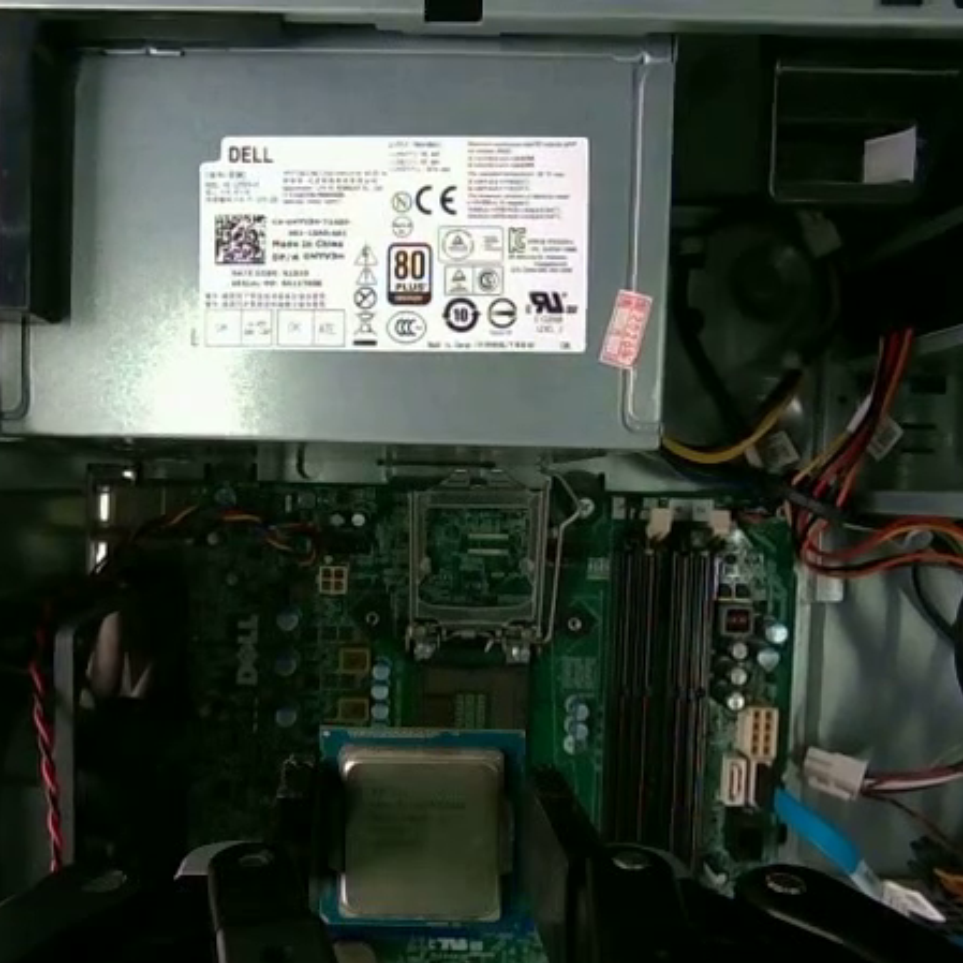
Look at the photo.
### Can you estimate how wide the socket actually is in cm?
The span of the socket from edge to edge is 4.7 cm.

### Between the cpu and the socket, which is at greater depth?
Seen from the camera, of the cpu and the socket the further one is the socket.

